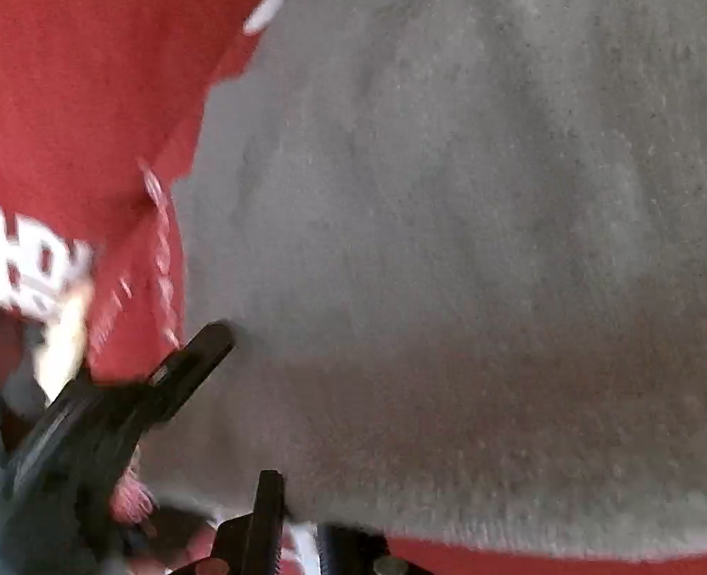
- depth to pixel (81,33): 20.9 cm
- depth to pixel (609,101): 9.7 cm
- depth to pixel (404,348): 14.1 cm
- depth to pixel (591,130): 10.2 cm
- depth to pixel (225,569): 6.6 cm
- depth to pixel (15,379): 66.9 cm
